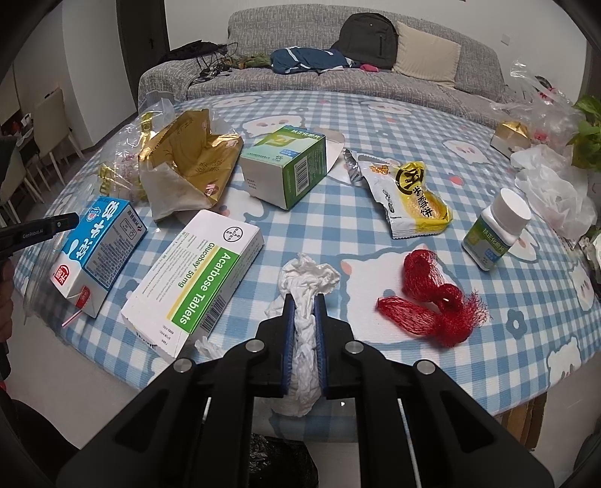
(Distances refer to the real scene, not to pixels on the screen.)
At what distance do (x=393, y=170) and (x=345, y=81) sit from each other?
2.634 feet

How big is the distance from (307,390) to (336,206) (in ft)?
0.543

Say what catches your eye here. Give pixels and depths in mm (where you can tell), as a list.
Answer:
- white pill bottle [497,229]: 139 mm
- dark bag [275,459]
- blue milk carton [96,244]
- yellow snack bag [410,195]: 218 mm
- white Acarbose box [199,278]: 145 mm
- gold wrapper [188,161]: 229 mm

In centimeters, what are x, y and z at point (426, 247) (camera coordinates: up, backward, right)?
(-0.3, -18.5, 11.2)

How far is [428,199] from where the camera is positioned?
20.8cm

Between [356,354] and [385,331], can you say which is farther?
[385,331]

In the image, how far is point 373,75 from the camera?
83.1cm

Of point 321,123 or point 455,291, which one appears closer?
point 455,291

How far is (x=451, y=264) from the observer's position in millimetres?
173

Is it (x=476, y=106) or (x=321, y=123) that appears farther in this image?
(x=476, y=106)

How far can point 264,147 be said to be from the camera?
198mm

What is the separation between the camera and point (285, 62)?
856mm

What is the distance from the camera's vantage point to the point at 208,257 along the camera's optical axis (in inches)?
6.12

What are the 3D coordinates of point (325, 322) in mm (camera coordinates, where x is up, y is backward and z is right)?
(-33, -94, 10)

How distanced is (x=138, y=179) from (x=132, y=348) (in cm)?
17.8

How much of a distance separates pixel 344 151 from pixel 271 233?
6.28 inches

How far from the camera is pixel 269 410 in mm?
113

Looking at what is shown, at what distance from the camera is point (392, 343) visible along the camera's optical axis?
0.449ft
